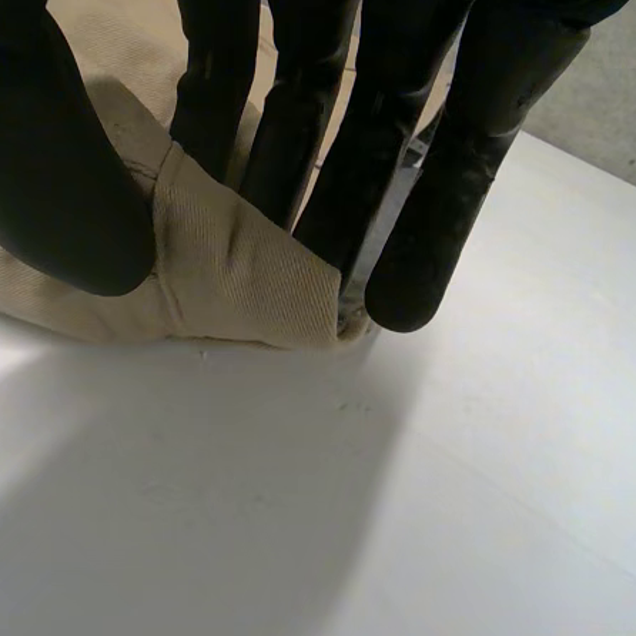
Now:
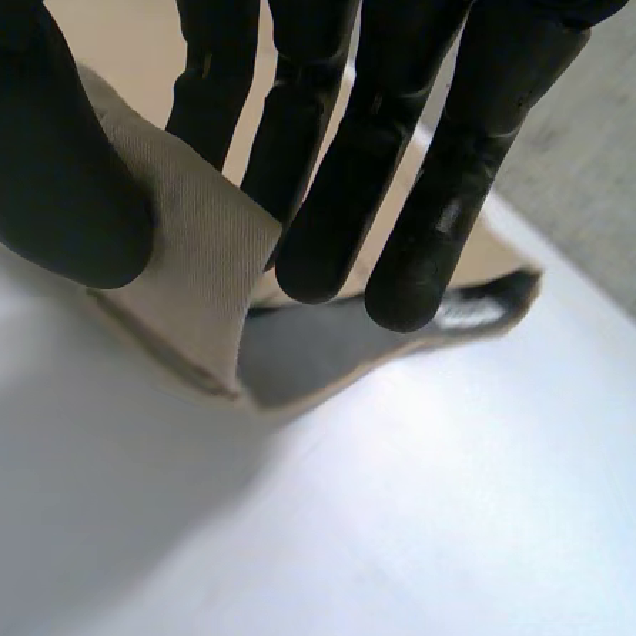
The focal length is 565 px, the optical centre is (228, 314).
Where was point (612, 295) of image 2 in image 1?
[603, 166]
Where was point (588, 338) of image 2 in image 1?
[585, 205]
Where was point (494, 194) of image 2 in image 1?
hidden
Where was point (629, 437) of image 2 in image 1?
out of view
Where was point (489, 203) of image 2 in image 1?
hidden
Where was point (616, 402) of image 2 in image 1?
[630, 257]
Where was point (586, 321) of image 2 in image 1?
[580, 191]
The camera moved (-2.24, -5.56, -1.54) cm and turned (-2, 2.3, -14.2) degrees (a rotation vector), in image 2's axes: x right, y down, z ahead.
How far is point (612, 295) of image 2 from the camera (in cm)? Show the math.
In image 1: (603, 166)
Lens distortion: small
Corrected for the turn = (603, 166) rotated by (2, -2.3, 14.2) degrees = (600, 241)
Disparity in y = 241 - 295 = -54 px
Pixels from centre = 241 - 314 = -73 px
Depth = (focal length * move down - pixels from centre * move ahead) / disparity = (565 * (-5.56) - (-73) * (-1.54)) / (-54) = (-3141.4 - 112.42) / (-54) = -3253.82 / (-54) = 60.3 cm
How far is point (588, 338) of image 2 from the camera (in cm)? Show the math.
In image 1: (585, 205)
Lens distortion: small
Corrected for the turn = (585, 205) rotated by (2, -2.3, 14.2) degrees = (573, 274)
Disparity in y = 274 - 338 = -64 px
Pixels from centre = 274 - 314 = -40 px
Depth = (focal length * move down - pixels from centre * move ahead) / disparity = (565 * (-5.56) - (-40) * (-1.54)) / (-64) = (-3141.4 - 61.6) / (-64) = -3203 / (-64) = 50.0 cm
